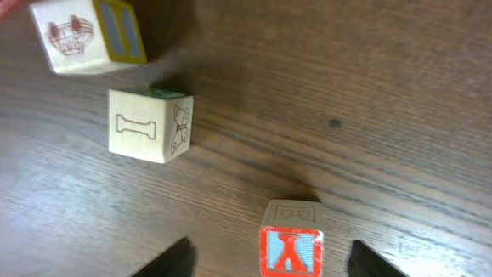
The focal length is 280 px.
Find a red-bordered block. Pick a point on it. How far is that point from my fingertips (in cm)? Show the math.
Where the fingertips would meet: pixel (268, 253), depth ≈ 9.5 cm
Red-bordered block: pixel (291, 245), depth ≈ 13.0 cm
Forward = object depth − fingertip depth = 13.0 − 9.5 = 3.5 cm
Right of the fingertips ≈ 1.1 cm
Down from the fingertips ≈ 0.9 cm
Straight-line distance = √(forward² + right² + down²) = √(3.5² + 1.1² + 0.9²) = 3.8 cm
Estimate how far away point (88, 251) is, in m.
0.191
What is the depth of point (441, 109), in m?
0.133
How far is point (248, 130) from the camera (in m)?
0.150
